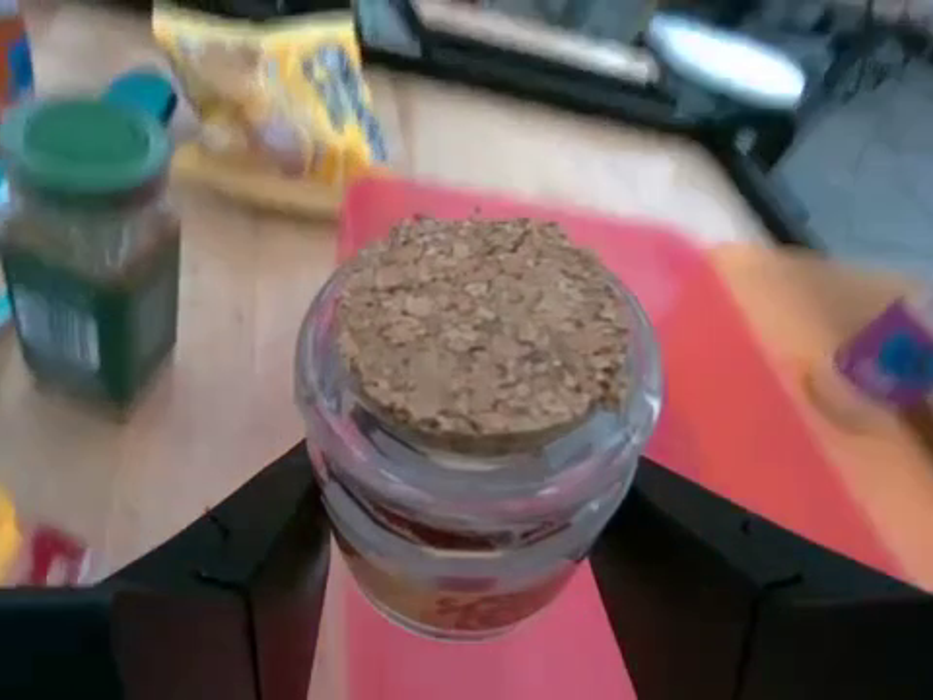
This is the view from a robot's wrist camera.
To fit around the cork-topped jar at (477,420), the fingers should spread 4.0 cm.
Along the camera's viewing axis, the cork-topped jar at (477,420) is 6.0 cm out.
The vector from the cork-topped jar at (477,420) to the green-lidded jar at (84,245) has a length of 15.9 cm.
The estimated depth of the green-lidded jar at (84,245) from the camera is 18.1 cm.
